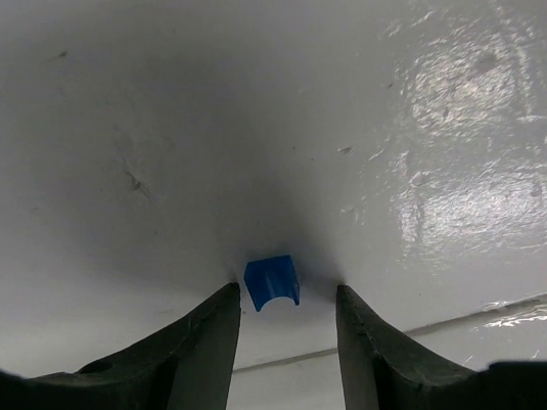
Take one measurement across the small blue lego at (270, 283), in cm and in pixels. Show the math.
Physical size ≈ 1.7 cm
Opposite edges: (248, 288), (296, 279)
Size in the image = sqrt((296 - 248)^2 + (288 - 279)^2) = 49 px
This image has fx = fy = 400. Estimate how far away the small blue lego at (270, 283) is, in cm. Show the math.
Distance from the camera = focal length * physical size / size in the image = 400 * 1.7 / 49 = 13.9 cm
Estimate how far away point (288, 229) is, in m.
0.139
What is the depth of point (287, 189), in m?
0.132
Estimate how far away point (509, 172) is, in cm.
13.1
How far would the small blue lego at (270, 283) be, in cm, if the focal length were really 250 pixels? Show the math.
Distance from the camera = focal length * physical size / size in the image = 250 * 1.7 / 49 = 8.7 cm
